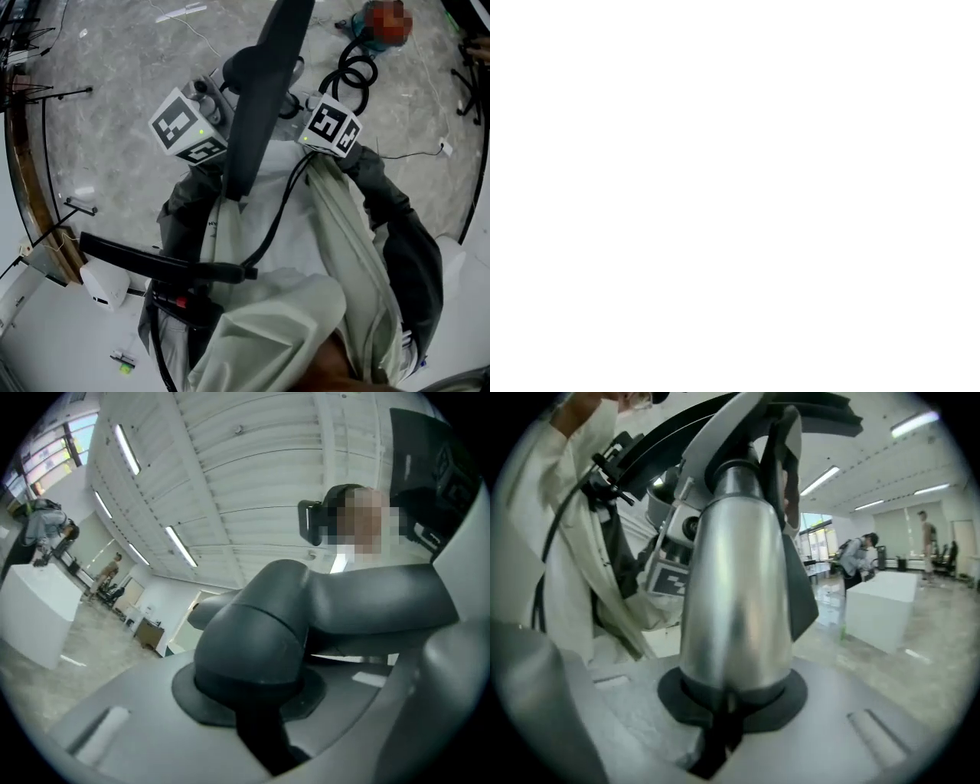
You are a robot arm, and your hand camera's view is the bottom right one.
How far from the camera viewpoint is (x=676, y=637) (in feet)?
7.05
